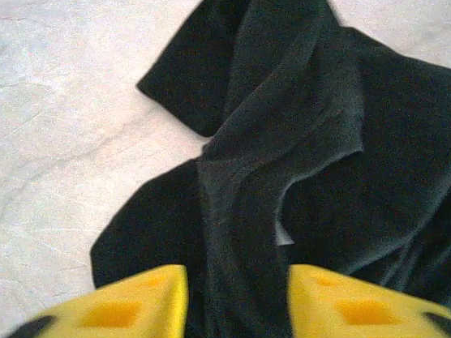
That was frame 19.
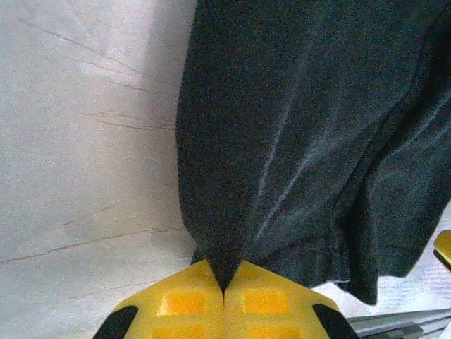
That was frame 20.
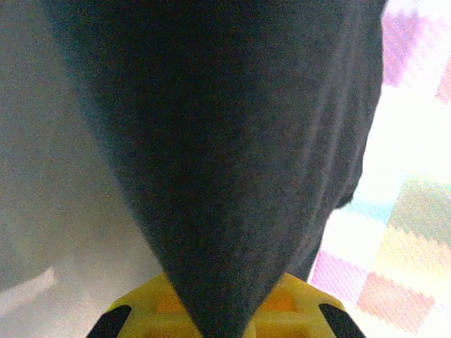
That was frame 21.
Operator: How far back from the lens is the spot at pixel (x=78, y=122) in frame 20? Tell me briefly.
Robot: The spot at pixel (x=78, y=122) in frame 20 appears at a camera distance of 2.9 inches.
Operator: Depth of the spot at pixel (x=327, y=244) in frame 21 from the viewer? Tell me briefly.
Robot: The distance from the camera to the spot at pixel (x=327, y=244) in frame 21 is 18.1 inches.
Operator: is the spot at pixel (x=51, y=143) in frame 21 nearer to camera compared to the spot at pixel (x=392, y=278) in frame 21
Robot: yep
